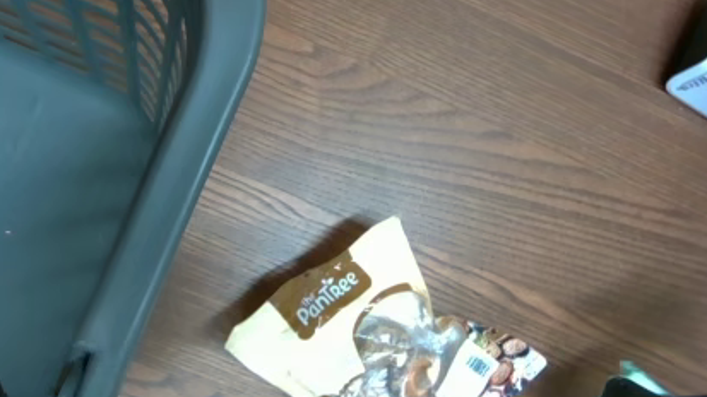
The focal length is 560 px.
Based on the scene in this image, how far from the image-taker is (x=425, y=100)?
478 millimetres

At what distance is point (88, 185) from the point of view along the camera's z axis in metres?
0.38

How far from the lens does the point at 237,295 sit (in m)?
0.42

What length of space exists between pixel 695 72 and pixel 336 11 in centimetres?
30.8

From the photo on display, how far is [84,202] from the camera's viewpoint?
1.236ft

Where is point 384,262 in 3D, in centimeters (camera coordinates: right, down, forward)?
(2.2, 4.8, 42.0)

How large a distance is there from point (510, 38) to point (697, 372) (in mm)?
341

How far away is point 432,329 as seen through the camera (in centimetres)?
44.7

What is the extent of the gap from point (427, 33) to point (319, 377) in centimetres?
29.5

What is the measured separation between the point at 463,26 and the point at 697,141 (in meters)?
0.25

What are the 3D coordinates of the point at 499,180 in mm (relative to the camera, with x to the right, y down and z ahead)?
(122, -15, 489)

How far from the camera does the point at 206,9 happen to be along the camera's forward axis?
156 mm

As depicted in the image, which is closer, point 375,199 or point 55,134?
point 55,134

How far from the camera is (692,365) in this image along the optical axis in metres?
0.52

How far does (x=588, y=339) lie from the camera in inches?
19.63

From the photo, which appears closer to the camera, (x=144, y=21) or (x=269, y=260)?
(x=144, y=21)

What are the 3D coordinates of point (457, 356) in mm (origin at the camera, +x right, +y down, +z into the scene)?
(82, 127, 452)

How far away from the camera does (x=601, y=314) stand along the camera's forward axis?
0.50m

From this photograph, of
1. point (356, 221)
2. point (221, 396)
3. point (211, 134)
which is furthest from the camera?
point (356, 221)

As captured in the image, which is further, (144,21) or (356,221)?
(356,221)

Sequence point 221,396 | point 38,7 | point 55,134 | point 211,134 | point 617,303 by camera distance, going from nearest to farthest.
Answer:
point 211,134 < point 38,7 < point 55,134 < point 221,396 < point 617,303

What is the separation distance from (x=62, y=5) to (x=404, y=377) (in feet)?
1.12

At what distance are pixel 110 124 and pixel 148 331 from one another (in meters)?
0.16
